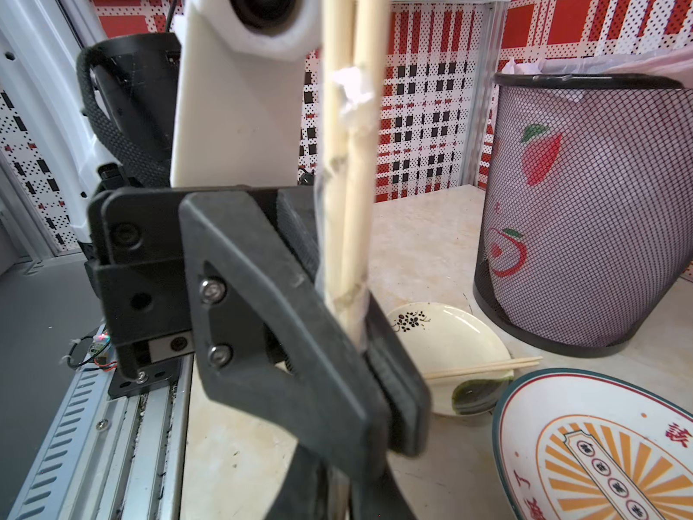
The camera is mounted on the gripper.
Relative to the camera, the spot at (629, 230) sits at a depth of 275 mm.
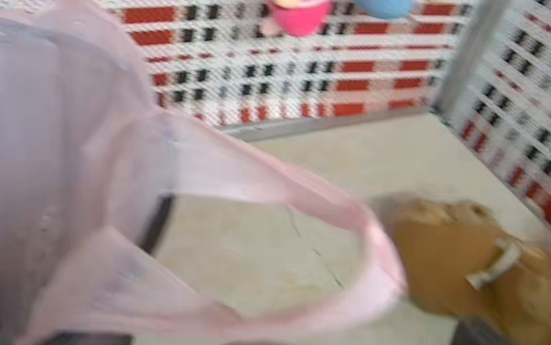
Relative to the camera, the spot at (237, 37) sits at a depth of 620 mm.
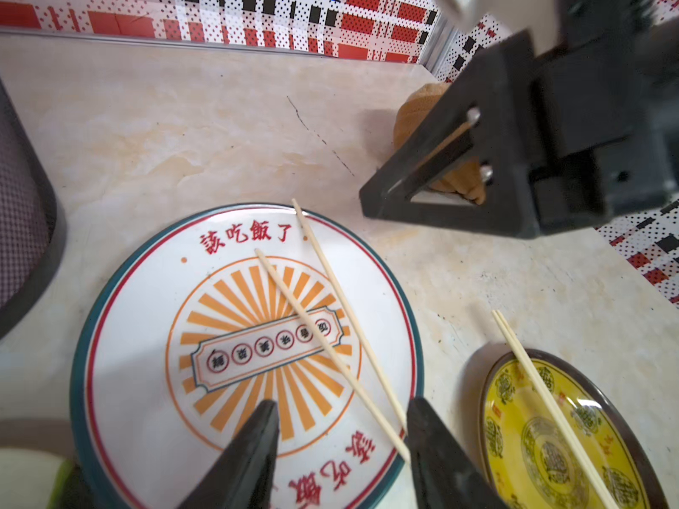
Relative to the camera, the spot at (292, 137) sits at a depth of 329 mm.
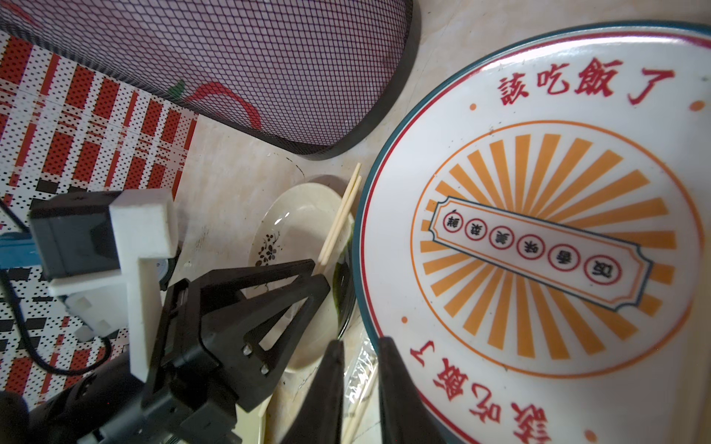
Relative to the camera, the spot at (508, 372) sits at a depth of 127 mm.
